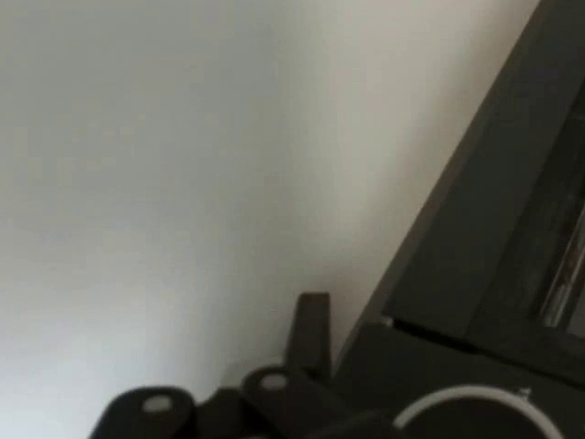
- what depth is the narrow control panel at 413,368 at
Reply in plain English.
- 7.1 in, roughly.
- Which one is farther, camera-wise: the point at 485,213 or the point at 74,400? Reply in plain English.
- The point at 485,213 is the more distant one.
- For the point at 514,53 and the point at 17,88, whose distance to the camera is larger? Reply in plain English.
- The point at 514,53 is more distant.
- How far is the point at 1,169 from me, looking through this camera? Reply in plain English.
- Looks like 4.8 in.
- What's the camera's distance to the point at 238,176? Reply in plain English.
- Estimated at 6.6 in.
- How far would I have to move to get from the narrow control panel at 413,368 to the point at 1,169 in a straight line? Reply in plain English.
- roughly 4.4 in
